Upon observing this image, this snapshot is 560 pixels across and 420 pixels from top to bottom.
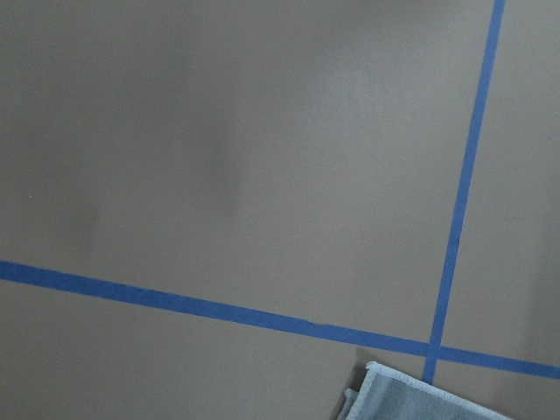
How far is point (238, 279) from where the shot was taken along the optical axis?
10.19 inches

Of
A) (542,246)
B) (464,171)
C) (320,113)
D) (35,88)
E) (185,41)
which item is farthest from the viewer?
(542,246)

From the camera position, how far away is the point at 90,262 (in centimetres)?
23.5

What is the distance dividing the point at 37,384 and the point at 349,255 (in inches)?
8.00

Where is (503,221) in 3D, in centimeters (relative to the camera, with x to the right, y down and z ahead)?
(17.6, 0.8, 31.9)

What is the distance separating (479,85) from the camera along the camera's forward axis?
312 mm

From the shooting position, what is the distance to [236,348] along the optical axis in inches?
10.16

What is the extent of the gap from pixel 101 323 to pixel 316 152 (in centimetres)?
17.0

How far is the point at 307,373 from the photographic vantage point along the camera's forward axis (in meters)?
0.271

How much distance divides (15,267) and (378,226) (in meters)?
0.226

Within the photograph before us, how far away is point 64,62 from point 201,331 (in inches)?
6.98

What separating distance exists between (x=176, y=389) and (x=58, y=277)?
9.6cm

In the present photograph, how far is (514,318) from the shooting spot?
1.053ft

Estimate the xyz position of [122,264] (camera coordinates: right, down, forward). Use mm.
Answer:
(-93, 31, 239)

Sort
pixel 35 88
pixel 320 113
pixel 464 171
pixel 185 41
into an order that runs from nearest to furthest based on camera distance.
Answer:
pixel 35 88, pixel 185 41, pixel 320 113, pixel 464 171

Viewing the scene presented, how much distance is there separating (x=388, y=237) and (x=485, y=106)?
0.430 feet

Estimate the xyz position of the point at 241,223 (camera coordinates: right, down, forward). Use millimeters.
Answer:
(-24, 8, 260)

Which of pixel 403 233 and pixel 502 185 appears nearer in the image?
pixel 403 233

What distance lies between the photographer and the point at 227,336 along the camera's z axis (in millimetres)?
256

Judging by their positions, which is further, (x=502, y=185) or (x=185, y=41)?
(x=502, y=185)

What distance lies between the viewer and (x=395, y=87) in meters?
0.292

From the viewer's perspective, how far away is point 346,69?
281mm
